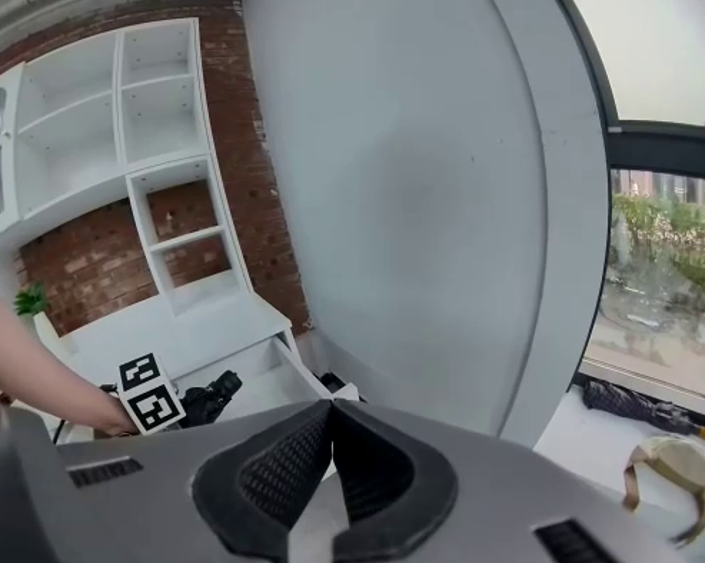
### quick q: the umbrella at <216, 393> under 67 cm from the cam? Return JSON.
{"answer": true}

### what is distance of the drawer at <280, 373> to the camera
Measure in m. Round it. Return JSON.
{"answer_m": 0.47}

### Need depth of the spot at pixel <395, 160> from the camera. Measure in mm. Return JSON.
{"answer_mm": 473}

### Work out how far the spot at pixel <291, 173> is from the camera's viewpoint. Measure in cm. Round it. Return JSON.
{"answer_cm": 86}

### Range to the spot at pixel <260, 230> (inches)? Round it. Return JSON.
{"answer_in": 40}

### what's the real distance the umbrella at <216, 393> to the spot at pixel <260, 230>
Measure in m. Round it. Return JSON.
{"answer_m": 0.87}

